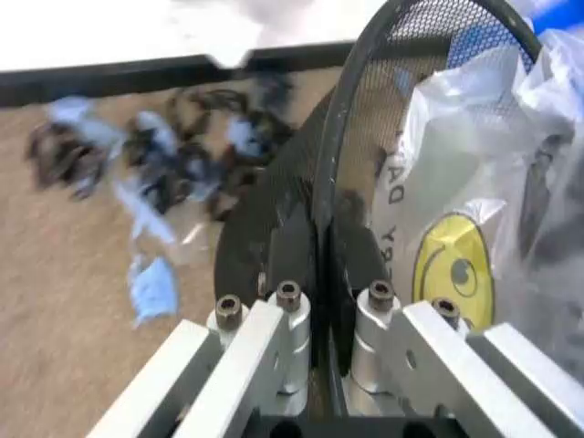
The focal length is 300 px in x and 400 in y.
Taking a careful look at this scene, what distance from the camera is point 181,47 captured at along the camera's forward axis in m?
0.384

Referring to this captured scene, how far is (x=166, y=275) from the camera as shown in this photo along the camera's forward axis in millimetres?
411

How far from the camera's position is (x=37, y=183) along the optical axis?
37.5 centimetres

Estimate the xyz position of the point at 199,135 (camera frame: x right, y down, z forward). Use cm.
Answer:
(-13.9, -9.6, 44.8)

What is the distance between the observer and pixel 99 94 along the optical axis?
40.2 centimetres

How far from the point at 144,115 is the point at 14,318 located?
241 mm

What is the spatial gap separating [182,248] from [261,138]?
175mm

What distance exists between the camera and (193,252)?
1.406ft

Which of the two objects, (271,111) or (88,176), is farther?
(271,111)

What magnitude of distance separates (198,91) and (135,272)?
0.717 feet

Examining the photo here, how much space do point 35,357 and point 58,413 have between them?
5.8cm

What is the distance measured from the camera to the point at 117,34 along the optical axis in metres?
0.336

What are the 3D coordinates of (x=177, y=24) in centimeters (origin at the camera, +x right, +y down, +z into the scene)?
(-13.5, -17.4, 35.0)

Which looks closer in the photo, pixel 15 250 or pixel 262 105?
pixel 15 250

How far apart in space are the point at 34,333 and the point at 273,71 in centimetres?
41.9

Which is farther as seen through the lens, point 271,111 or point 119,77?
point 271,111

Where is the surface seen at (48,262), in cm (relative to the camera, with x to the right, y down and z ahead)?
(-30.4, 4.0, 36.9)

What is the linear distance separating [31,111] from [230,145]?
0.256 metres

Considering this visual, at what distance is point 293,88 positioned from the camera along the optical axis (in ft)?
1.668

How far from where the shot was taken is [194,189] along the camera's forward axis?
17.17 inches

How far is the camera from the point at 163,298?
15.94 inches
